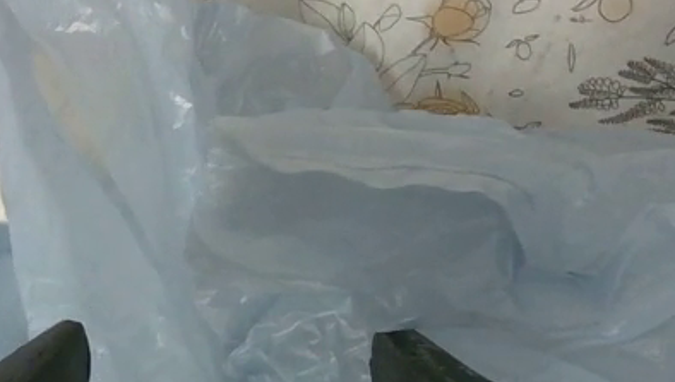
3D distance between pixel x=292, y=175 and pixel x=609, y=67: 0.103 metres
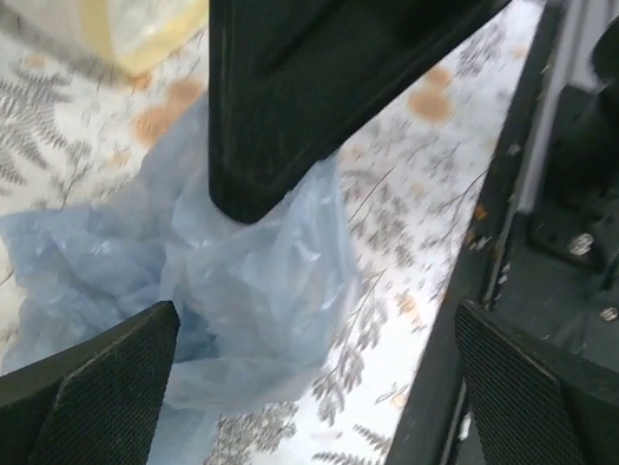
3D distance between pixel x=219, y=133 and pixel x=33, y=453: 0.070 metres
